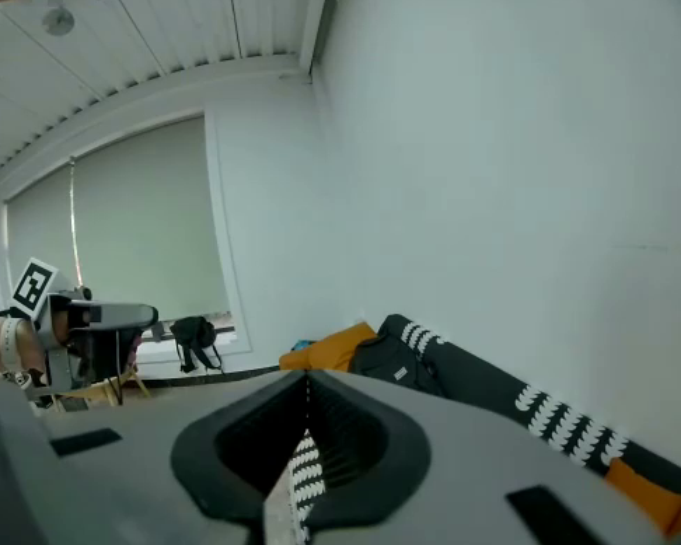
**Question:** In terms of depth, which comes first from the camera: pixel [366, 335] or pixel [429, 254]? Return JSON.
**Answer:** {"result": "pixel [429, 254]"}

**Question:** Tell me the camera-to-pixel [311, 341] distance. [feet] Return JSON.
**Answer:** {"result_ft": 5.5}

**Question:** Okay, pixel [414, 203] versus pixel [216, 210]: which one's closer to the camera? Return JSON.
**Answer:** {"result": "pixel [414, 203]"}

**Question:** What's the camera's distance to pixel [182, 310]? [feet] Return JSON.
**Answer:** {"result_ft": 4.9}

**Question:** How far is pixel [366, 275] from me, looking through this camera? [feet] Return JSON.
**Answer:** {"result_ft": 4.7}

